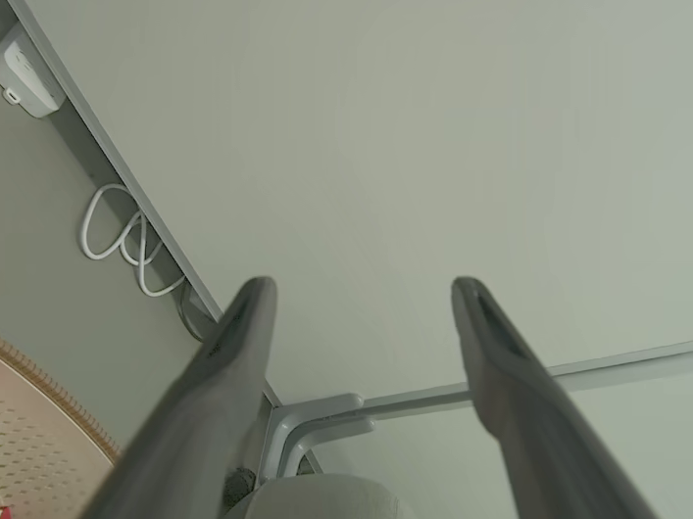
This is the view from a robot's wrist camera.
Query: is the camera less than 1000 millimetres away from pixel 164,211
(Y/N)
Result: Y.
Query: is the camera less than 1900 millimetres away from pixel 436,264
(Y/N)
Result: Y.
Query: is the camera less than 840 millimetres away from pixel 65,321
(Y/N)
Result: Y.
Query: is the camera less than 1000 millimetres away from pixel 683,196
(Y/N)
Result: Y.
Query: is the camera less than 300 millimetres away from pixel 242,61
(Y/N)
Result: N.
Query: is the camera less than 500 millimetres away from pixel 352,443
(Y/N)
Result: N.
